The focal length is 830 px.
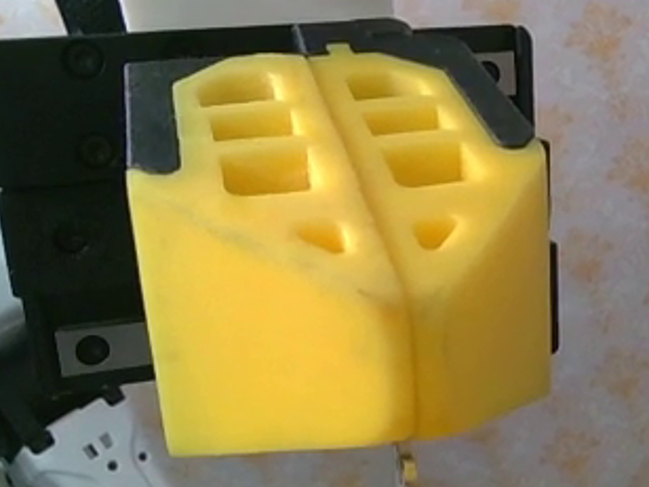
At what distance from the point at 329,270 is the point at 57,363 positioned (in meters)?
0.098

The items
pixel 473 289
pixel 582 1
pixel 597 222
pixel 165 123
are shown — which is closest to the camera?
pixel 473 289

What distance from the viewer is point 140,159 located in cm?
9.9

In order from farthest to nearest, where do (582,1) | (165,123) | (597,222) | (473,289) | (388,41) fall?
1. (597,222)
2. (582,1)
3. (388,41)
4. (165,123)
5. (473,289)

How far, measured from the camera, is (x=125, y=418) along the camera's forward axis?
49.8 cm

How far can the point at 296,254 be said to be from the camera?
83 mm

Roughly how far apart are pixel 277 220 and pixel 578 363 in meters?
0.720

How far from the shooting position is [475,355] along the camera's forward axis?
3.32 inches

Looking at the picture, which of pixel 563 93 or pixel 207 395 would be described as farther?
pixel 563 93

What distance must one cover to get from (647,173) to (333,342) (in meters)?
0.690

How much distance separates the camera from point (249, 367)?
0.089 metres

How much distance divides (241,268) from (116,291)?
0.079 meters

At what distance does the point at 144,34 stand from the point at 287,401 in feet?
0.259

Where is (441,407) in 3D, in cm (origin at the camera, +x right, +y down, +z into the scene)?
(1.2, 1.6, 8.1)

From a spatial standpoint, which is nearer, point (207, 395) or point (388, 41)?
point (207, 395)

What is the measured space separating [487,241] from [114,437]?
1.451 ft

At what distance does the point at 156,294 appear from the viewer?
95 mm

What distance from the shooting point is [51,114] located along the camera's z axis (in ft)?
0.464

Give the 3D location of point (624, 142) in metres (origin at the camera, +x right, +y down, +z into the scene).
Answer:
(0.265, -0.089, 0.700)

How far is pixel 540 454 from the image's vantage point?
781mm

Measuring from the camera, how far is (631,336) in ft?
2.442

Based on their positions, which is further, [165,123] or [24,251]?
[24,251]

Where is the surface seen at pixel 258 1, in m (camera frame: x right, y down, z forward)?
(-0.012, -0.043, 0.149)
